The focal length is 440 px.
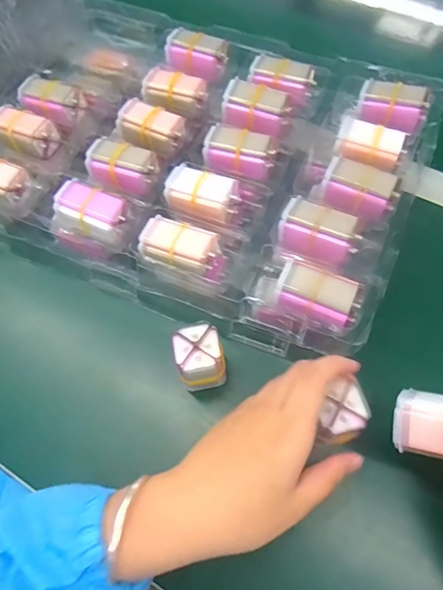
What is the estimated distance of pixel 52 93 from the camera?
0.420 metres

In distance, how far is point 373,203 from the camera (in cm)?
35.4

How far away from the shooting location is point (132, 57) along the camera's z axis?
481 mm

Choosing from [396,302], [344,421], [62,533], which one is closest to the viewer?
[62,533]

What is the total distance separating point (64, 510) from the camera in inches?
10.29

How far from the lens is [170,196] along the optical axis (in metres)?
0.367

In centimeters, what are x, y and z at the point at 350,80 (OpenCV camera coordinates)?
(12.5, -20.6, 42.0)

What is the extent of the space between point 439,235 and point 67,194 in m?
0.363

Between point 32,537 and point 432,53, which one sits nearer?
point 32,537

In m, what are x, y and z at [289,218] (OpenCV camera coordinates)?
(0.053, -0.060, 0.342)

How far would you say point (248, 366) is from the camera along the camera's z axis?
0.388 m

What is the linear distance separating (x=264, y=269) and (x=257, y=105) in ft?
0.505

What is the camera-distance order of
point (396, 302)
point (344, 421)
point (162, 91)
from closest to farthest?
point (344, 421), point (162, 91), point (396, 302)

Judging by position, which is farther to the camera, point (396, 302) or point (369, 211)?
point (396, 302)

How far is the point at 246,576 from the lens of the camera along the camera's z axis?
1.328 ft

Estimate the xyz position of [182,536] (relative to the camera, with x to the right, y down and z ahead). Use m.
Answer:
(-0.022, 0.135, 0.245)

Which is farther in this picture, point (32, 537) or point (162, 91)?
point (162, 91)

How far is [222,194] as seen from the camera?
356mm

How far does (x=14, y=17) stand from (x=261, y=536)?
0.564m

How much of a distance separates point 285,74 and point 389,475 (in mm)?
392

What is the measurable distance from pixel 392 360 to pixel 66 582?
0.349 m

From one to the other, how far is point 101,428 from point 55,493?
5.42 inches

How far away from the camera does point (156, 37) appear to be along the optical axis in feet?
1.568
